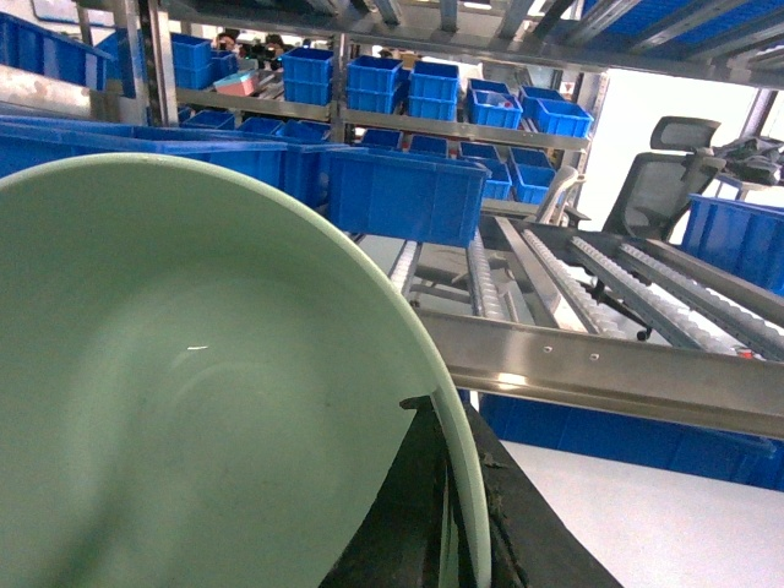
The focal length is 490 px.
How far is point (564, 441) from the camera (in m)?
0.90
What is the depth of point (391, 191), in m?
1.03
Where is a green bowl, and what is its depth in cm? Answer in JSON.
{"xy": [211, 360], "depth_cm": 12.0}
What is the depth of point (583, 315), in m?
0.68
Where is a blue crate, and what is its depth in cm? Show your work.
Position in the image: (412, 196)
Endpoints: (330, 185), (479, 206)
Size in pixels = sqrt((479 - 330)^2 + (206 - 185)^2) = 150 px
Real size ≈ 31.7 cm
Distance = focal length * real size / size in pixels = 490 * 31.7 / 150 = 103.6 cm
